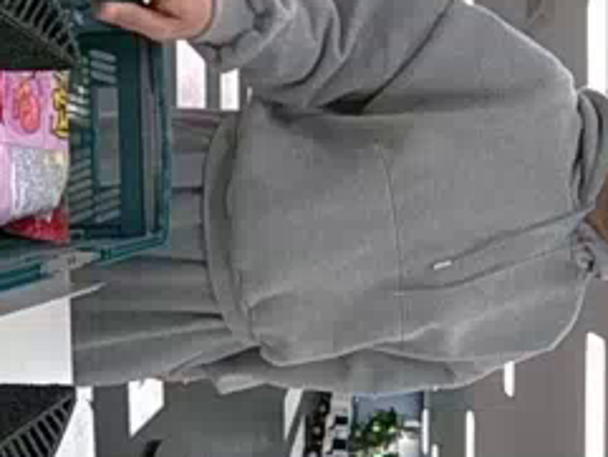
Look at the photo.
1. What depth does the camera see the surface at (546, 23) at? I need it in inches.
197 in.
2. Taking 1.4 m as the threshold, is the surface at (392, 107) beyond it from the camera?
No.
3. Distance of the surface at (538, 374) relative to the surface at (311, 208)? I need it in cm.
533 cm.
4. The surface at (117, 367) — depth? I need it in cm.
73 cm.
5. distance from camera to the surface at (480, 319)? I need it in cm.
71 cm.
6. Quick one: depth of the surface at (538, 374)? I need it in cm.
528 cm.
